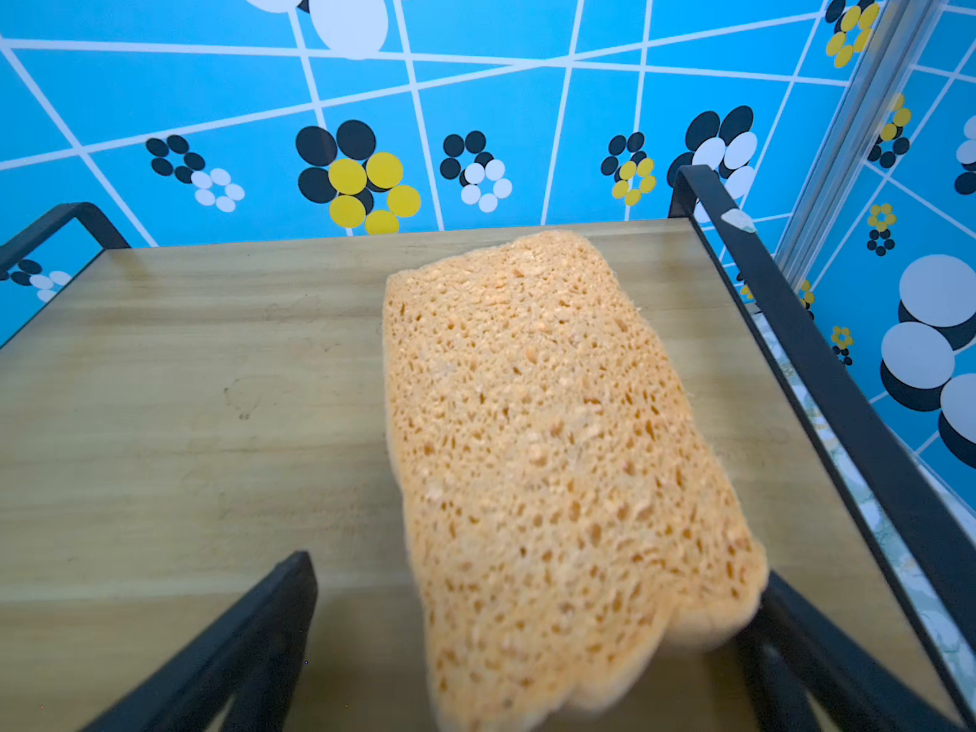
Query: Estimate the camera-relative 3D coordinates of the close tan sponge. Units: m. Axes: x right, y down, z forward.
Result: (0.012, 0.038, 0.078)
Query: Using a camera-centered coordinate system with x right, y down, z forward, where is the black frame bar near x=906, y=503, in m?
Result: (0.080, 0.033, 0.086)
